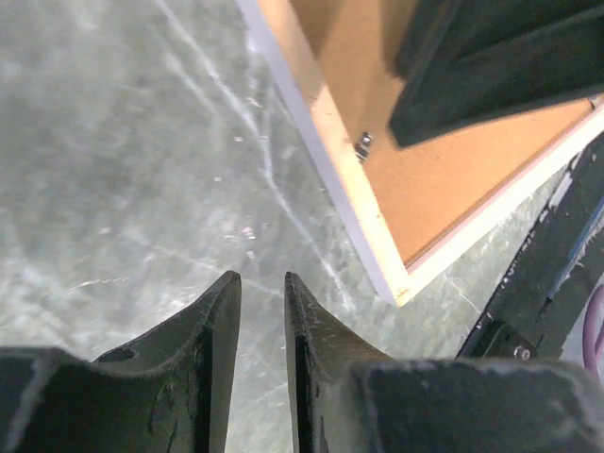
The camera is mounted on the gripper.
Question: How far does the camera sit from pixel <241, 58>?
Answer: around 20.1 centimeters

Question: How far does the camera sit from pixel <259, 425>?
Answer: around 25.0 centimeters

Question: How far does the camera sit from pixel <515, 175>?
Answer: around 30.1 centimeters

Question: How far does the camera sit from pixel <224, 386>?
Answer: around 11.5 centimeters

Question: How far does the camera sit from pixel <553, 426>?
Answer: around 3.1 centimeters

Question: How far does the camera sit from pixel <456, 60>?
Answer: around 14.0 centimeters

